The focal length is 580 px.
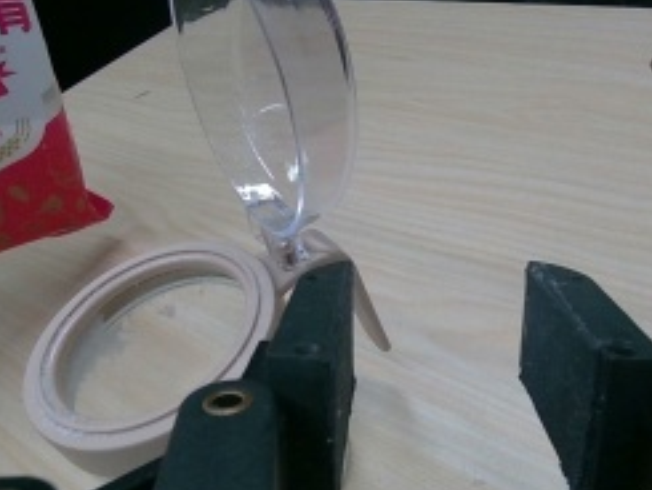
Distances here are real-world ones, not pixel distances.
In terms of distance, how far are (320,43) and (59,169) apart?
0.808 ft

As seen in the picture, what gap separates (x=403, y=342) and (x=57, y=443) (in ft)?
0.49

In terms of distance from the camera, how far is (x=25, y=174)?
0.32m

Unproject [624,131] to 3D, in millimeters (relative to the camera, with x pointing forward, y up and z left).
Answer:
(332, 68, -179)

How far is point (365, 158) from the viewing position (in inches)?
15.13

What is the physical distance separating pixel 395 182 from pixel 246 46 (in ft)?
0.62

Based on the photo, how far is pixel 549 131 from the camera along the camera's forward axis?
0.35m

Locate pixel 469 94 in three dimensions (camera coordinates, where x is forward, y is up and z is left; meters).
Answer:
(0.409, 0.107, -0.103)

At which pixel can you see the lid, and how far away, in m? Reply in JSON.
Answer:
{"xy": [259, 91], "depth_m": 0.182}

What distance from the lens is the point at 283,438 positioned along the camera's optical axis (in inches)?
2.78

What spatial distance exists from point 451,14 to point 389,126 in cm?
18.1

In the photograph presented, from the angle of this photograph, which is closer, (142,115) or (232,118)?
(232,118)

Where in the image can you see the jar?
(155,352)

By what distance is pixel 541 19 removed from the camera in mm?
468

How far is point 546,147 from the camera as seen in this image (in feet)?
1.12

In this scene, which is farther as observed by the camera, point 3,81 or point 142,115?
point 142,115

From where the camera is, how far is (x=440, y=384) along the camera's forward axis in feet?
0.80

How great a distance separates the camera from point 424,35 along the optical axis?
1.647 ft

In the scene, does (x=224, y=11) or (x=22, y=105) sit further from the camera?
(x=22, y=105)
